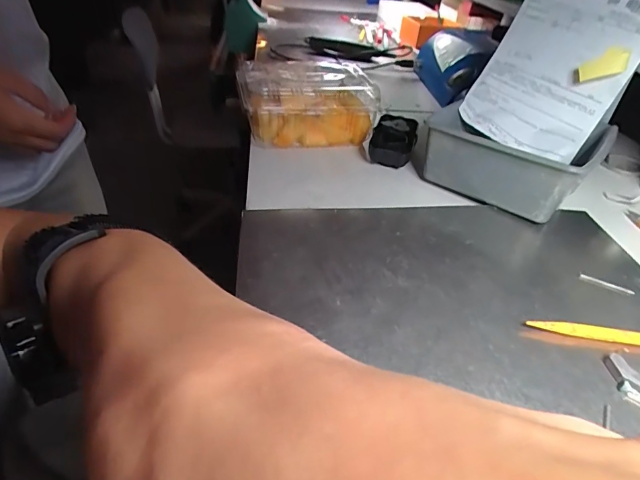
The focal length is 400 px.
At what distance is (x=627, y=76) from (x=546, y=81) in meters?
0.081

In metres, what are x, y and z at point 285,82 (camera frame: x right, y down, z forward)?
(-0.041, -0.185, 0.466)

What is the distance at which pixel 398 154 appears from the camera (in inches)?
17.76

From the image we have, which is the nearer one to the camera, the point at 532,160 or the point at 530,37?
the point at 532,160

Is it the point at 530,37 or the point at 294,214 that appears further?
the point at 530,37

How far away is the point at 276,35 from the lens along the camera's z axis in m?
0.989

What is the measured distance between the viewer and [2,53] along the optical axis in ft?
1.253

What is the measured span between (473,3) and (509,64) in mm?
440

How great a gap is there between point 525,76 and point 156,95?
1.227 metres

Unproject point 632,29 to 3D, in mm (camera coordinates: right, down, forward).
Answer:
(344, -232, 439)

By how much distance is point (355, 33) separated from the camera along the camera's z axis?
1106mm

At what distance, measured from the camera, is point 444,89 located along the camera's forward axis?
673 mm

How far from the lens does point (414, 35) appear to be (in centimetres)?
108.9

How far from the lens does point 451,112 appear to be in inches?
19.01

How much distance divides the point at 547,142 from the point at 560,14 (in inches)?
6.25

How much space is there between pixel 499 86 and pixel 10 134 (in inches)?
21.89

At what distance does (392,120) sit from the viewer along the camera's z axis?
53.4cm

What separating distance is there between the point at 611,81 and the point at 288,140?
1.262 ft

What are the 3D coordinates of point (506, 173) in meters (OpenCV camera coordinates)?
(0.184, -0.065, 0.392)

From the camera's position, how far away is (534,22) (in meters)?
0.497

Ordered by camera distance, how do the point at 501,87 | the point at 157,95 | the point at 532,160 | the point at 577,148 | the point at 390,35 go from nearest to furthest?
the point at 532,160 < the point at 577,148 < the point at 501,87 < the point at 390,35 < the point at 157,95

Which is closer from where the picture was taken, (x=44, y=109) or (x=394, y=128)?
(x=44, y=109)

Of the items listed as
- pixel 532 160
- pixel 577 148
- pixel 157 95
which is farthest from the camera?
pixel 157 95
